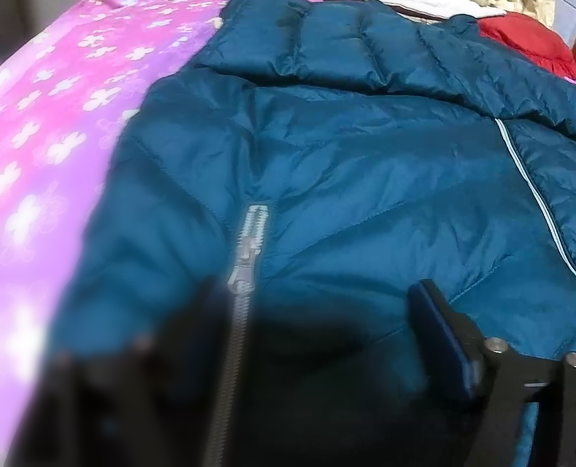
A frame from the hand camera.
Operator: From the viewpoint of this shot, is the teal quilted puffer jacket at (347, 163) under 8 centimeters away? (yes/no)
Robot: no
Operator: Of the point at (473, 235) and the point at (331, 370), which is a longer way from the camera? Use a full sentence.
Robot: Measured from the camera, the farther of the point at (473, 235) and the point at (331, 370) is the point at (473, 235).
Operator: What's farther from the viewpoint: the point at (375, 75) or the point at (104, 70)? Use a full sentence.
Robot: Between the point at (375, 75) and the point at (104, 70), the greater distance from the camera belongs to the point at (104, 70).
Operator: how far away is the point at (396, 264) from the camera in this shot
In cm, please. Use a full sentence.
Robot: The point at (396, 264) is at a depth of 11.6 centimeters.
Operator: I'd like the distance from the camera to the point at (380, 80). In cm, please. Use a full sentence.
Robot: The point at (380, 80) lies at roughly 18.6 centimeters from the camera.
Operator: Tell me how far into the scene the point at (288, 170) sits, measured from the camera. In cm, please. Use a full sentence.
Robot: The camera sees the point at (288, 170) at a depth of 14.5 centimeters.
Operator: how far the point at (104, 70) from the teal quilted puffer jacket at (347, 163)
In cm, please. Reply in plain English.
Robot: Straight-line distance, the point at (104, 70) to the teal quilted puffer jacket at (347, 163): 31.7 centimeters.
